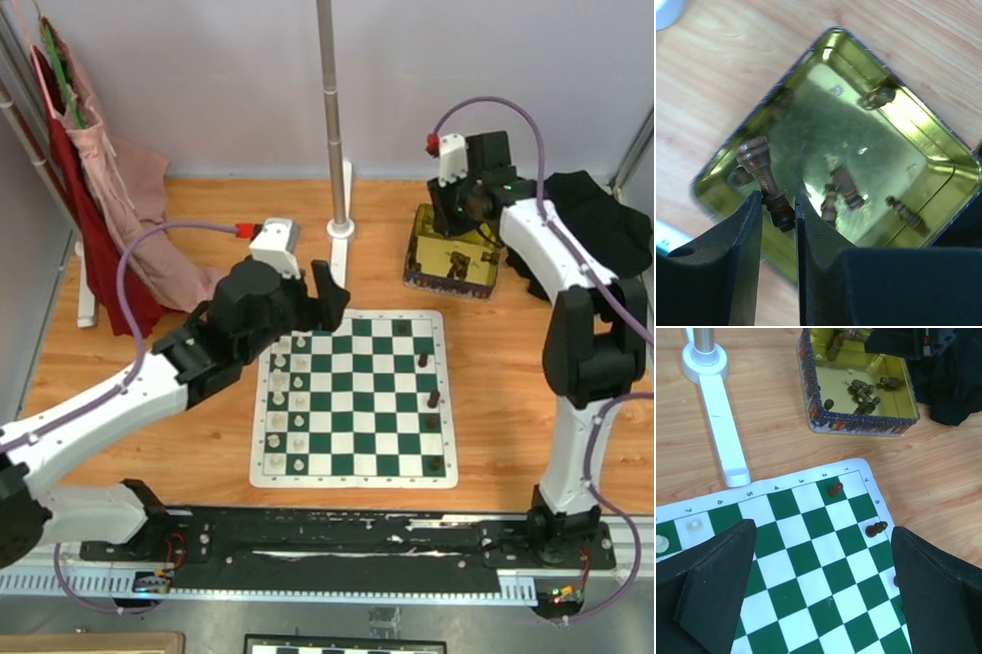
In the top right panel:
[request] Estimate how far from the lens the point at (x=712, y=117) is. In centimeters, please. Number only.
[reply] 26.0
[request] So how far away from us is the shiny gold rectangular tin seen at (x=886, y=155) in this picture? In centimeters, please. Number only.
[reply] 28.0
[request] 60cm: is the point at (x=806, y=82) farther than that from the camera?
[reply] no
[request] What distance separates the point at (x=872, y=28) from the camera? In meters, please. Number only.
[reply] 0.269
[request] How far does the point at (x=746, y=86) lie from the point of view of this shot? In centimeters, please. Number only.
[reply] 26.1
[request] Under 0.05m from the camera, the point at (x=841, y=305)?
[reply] yes
